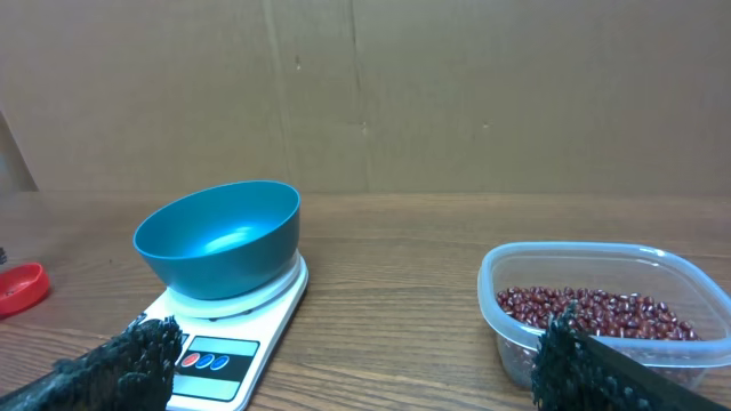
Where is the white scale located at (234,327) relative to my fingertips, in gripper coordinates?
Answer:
11.9 cm to the left, 17.4 cm down, 19.1 cm forward.
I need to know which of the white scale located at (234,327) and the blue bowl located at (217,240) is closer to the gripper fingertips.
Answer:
The white scale.
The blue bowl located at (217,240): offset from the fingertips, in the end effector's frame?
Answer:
17.8 cm to the left, 15.5 cm down, 31.7 cm forward.
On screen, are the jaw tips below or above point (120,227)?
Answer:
Below.
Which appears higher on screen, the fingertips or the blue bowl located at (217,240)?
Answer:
The blue bowl located at (217,240).
